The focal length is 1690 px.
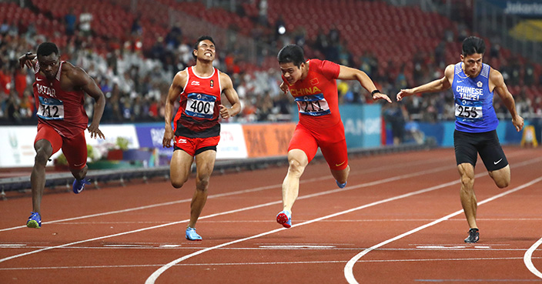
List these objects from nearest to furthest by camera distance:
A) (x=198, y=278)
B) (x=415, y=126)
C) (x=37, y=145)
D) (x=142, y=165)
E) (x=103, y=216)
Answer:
1. (x=198, y=278)
2. (x=37, y=145)
3. (x=103, y=216)
4. (x=142, y=165)
5. (x=415, y=126)

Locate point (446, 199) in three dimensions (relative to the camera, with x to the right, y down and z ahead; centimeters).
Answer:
(319, 105, 3075)

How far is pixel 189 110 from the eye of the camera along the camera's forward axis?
64.2 ft

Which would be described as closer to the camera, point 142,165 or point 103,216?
point 103,216

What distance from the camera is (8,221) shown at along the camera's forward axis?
24062mm

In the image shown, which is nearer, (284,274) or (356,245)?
(284,274)

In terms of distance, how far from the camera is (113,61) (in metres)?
51.8

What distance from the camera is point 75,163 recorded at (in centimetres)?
2198

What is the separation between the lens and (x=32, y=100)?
44.6 metres

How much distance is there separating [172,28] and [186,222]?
38031 mm

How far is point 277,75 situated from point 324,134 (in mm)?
47476

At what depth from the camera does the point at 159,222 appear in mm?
23828

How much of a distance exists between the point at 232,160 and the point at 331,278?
33888 millimetres

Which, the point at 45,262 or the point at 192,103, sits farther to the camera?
the point at 192,103

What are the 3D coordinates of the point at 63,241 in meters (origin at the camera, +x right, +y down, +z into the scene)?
(-2.38, 1.14, 19.39)

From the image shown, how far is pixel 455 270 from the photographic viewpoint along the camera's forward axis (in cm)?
1477

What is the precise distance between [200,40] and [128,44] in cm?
3644

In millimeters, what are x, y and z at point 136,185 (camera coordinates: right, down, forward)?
(-3092, 992, 38906)

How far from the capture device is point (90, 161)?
39.6 m

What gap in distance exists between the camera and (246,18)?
7981cm

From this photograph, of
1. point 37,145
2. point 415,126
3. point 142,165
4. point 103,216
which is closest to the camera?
point 37,145

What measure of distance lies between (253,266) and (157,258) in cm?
138

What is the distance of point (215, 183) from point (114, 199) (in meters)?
8.10
